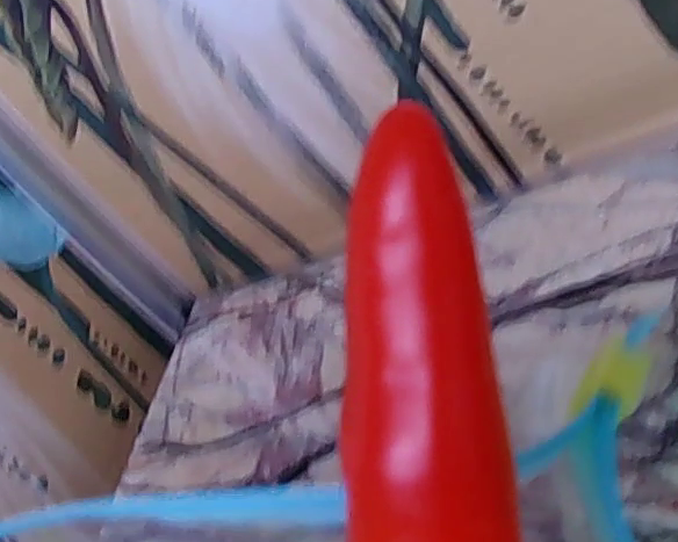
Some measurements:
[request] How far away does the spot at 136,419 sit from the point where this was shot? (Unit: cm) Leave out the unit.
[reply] 71.0
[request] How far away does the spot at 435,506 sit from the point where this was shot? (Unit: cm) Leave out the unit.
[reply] 7.7
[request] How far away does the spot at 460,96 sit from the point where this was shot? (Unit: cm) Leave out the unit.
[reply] 51.5
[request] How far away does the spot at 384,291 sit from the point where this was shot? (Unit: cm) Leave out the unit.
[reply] 8.3
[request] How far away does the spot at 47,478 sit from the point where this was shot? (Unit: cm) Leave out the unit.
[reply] 61.7
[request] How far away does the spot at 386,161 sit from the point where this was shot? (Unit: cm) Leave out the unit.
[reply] 8.9
